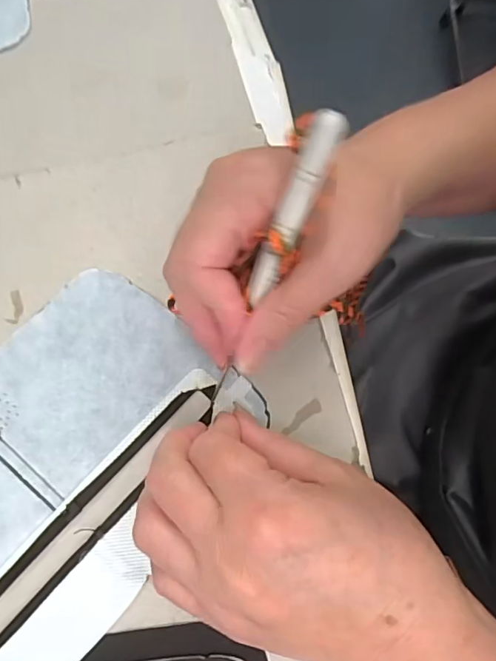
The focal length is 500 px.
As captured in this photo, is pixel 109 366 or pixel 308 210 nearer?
pixel 308 210

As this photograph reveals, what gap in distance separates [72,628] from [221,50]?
323 mm

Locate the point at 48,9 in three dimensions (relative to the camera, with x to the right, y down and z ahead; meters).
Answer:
(-0.123, -0.187, 0.319)

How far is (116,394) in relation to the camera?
0.243 meters

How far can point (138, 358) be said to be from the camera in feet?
0.819

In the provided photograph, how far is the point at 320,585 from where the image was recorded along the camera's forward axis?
6.35 inches

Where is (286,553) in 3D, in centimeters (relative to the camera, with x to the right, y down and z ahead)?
(1.2, 7.6, 16.1)

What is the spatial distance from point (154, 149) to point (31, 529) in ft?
0.689

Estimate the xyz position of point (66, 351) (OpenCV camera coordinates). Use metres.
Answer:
(-0.094, 0.014, 0.248)

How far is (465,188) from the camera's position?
0.266 metres

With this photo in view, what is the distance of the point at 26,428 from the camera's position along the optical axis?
9.20 inches

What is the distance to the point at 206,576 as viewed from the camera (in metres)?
0.171

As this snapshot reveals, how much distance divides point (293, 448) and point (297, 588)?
0.064m

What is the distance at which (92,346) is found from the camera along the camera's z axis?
0.251 meters

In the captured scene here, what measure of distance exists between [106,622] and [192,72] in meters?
0.298

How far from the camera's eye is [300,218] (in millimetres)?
202

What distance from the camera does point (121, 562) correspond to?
0.703ft

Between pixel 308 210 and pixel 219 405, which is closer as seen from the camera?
pixel 308 210

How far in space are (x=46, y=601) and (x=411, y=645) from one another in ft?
0.502

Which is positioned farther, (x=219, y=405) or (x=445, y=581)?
(x=219, y=405)

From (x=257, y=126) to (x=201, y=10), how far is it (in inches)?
3.60
